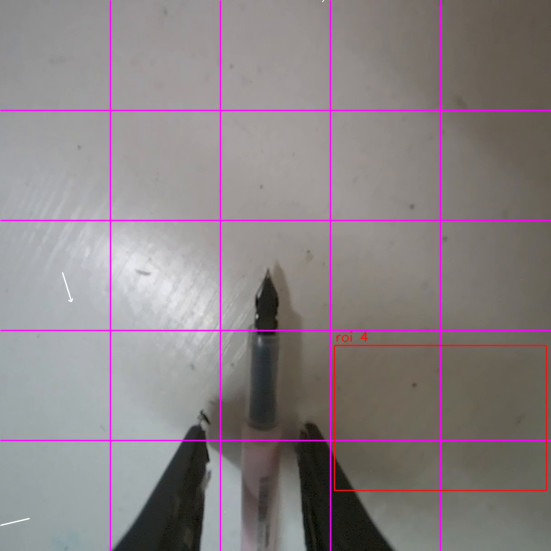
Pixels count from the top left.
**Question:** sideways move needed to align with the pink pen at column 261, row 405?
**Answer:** Right by 0.004 m.

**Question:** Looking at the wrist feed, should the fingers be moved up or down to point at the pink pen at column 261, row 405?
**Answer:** Up.

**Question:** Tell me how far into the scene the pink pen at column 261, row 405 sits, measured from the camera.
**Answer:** 0.088 m.

